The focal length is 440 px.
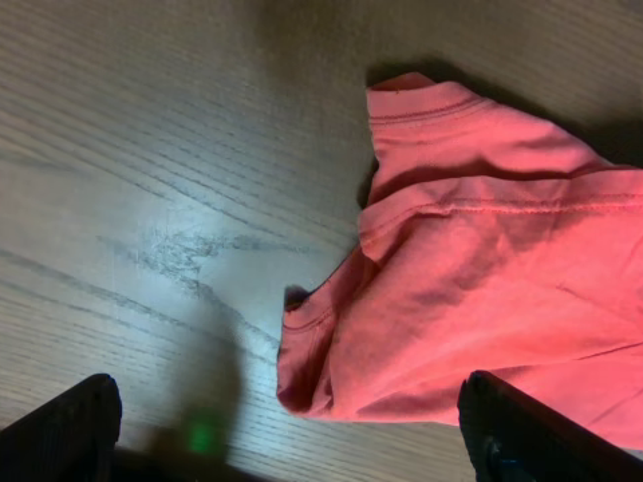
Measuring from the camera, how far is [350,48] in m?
0.23

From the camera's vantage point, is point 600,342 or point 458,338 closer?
point 458,338

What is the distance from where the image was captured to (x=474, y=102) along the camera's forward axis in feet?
0.79

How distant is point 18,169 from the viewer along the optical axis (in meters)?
0.23

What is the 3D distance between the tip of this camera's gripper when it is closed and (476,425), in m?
0.04

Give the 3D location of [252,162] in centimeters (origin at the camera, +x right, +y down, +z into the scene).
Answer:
(-4.0, -4.5, 24.5)

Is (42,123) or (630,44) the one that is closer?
(42,123)

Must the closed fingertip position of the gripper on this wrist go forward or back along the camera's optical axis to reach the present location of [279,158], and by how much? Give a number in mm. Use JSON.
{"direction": "forward", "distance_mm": 151}

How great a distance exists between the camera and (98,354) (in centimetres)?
27.6

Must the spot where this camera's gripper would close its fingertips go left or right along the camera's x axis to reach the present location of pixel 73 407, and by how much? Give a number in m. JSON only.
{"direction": "left", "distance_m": 0.036}

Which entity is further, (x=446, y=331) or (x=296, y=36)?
(x=446, y=331)

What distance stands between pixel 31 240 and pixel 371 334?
0.21m

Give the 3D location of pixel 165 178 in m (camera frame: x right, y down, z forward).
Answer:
(-0.089, -0.036, 0.243)

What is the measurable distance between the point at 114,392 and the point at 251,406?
0.741 feet

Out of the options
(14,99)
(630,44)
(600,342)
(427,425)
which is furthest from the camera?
(427,425)

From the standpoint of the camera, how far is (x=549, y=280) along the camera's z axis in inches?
10.39

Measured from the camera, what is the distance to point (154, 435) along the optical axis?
30.2 centimetres

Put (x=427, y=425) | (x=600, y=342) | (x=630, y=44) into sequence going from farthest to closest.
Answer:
1. (x=427, y=425)
2. (x=600, y=342)
3. (x=630, y=44)

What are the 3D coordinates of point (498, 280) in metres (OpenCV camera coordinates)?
(0.102, 0.023, 0.257)

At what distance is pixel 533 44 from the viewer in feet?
0.79

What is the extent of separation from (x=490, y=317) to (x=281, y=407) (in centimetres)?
15.3

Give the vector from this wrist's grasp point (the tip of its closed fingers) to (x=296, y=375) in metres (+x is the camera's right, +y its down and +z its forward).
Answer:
(-0.009, 0.056, 0.195)

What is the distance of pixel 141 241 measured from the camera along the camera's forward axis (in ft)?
0.83

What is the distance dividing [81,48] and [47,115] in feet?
0.13

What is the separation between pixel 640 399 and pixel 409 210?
22.7cm

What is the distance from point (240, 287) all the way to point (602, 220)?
0.21 m

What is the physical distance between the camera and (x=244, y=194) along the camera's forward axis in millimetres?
251
